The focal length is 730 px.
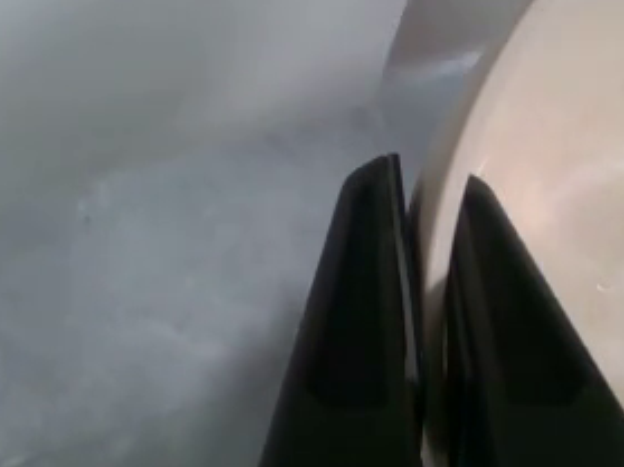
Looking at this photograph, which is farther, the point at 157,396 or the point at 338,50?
the point at 157,396

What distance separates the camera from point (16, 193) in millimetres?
586

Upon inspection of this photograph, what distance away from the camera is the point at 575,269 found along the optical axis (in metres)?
0.15

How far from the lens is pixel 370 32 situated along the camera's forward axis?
479 mm

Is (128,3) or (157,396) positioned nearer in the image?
(128,3)

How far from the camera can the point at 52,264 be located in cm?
71.8

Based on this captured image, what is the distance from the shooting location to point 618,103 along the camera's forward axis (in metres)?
0.15

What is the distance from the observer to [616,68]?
14.2cm

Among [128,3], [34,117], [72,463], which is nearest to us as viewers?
[128,3]

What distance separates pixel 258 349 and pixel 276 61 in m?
0.33

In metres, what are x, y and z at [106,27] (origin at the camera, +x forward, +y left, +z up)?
(0.347, 0.096, 0.097)

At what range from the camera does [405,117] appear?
73.7 cm

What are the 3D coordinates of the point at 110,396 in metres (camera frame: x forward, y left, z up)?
(0.710, 0.191, -0.155)

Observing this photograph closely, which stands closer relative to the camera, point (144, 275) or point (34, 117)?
point (34, 117)

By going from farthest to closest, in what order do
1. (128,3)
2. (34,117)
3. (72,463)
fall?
(72,463), (34,117), (128,3)

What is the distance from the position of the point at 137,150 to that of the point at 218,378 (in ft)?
0.82

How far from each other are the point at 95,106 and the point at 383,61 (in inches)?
8.63

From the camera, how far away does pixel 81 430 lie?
27.82 inches

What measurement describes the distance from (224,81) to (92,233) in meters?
0.30

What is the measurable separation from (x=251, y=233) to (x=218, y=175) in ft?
0.22

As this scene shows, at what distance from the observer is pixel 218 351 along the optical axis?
71.5 cm

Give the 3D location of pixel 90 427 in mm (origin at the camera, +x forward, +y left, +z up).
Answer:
(707, 209, -184)

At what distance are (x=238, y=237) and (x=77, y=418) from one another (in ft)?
0.75
